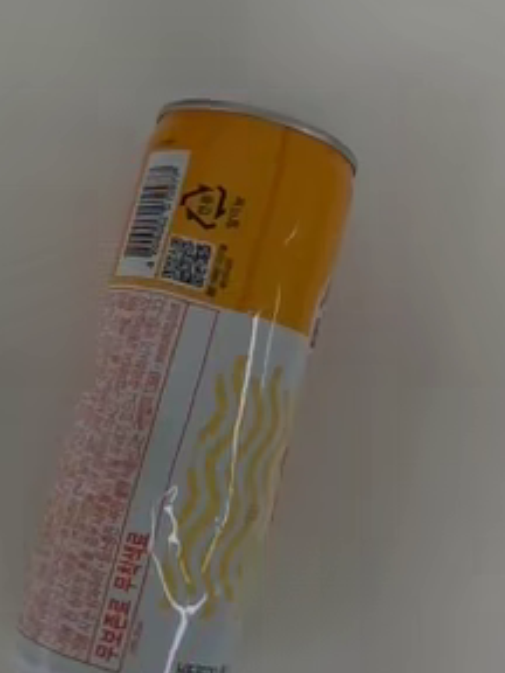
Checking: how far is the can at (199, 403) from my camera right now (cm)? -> 19.7 centimeters
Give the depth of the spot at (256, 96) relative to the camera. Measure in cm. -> 25.7 centimeters
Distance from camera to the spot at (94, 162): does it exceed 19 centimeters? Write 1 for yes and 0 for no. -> 1
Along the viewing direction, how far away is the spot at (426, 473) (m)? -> 0.250 meters
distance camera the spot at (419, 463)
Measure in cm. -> 25.0 centimeters
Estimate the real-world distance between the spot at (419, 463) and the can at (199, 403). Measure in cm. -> 7.8 centimeters
